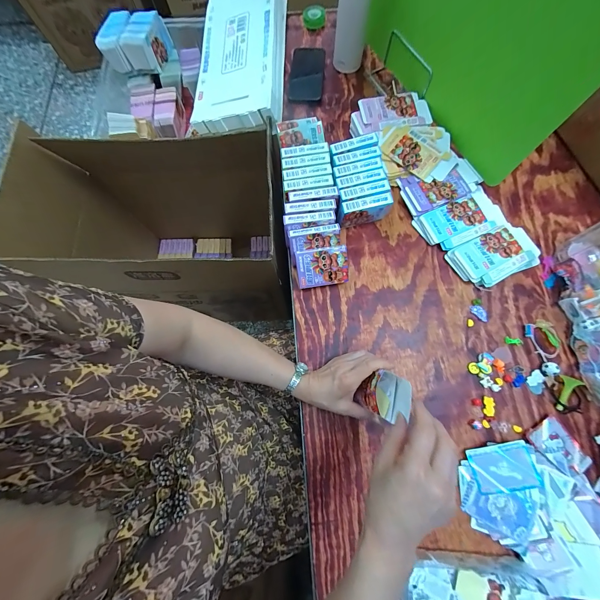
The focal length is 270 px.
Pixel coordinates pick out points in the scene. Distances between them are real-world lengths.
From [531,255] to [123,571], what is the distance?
69.3 cm

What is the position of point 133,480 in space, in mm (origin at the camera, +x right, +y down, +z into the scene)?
(-118, 129, 187)

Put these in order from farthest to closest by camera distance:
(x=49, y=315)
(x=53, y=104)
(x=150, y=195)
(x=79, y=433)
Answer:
(x=53, y=104) → (x=150, y=195) → (x=49, y=315) → (x=79, y=433)

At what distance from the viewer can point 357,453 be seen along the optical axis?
1.405 ft

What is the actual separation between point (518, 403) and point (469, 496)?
175 mm

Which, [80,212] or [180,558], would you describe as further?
[80,212]

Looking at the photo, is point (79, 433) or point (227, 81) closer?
point (79, 433)

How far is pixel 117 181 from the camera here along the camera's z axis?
0.692 meters

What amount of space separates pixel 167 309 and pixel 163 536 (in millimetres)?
231

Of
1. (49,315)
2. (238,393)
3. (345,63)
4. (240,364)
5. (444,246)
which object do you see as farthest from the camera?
(345,63)

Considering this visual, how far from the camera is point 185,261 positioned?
0.497 m

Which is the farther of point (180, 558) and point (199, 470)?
point (199, 470)

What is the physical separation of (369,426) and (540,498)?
259 mm

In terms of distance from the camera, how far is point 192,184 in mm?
715

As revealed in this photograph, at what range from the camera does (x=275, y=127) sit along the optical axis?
0.591m

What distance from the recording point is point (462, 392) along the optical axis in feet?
1.502

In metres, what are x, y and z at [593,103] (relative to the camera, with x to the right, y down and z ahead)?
(0.546, -0.365, 0.501)

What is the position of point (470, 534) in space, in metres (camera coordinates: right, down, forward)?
(0.260, 0.357, 0.402)

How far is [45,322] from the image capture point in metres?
0.191

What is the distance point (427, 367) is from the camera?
465mm

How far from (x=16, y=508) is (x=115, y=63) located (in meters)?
1.007

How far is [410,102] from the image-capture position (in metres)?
0.580

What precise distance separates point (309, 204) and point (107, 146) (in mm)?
487
